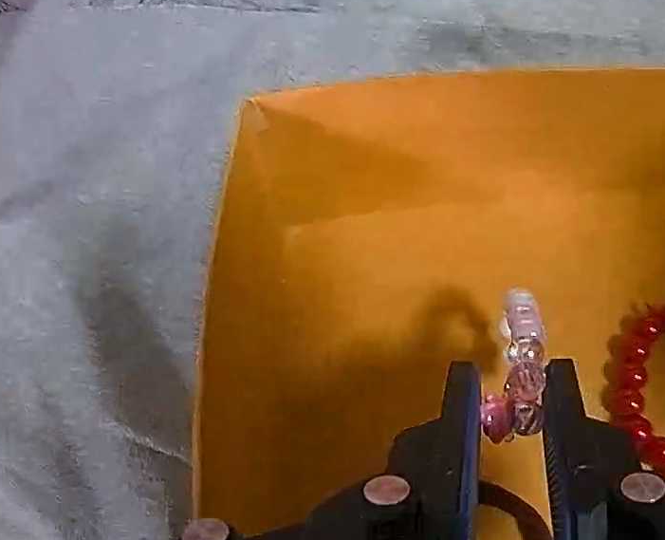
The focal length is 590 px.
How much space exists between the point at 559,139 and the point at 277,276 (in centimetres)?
10.6

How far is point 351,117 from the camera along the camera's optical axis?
0.176 meters

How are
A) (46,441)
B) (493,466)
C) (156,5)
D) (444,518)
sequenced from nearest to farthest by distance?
(444,518)
(493,466)
(46,441)
(156,5)

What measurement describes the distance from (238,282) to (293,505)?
0.063 metres

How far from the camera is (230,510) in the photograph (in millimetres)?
120

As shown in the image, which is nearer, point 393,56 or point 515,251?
point 515,251

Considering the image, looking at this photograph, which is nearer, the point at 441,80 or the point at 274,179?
the point at 441,80

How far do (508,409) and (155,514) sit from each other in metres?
0.113

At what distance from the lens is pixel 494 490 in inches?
5.72

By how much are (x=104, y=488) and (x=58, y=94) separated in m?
0.210

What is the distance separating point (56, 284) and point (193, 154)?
0.081 m

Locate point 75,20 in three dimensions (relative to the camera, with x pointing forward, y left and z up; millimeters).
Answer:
(308, 166, 142)

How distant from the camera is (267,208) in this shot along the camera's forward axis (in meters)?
0.188

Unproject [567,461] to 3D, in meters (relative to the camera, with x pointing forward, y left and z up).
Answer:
(0.085, -0.036, -0.032)

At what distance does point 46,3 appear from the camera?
31.1cm

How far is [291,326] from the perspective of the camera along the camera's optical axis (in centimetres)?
19.3

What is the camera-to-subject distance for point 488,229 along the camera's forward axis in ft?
0.664

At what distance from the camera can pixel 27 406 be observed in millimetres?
190

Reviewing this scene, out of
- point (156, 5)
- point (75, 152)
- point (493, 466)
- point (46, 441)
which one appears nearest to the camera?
point (493, 466)

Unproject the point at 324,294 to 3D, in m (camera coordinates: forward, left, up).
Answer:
(0.198, 0.003, -0.008)

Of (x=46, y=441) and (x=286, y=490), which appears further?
(x=46, y=441)

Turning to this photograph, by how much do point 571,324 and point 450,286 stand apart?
42 mm

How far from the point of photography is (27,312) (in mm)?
212
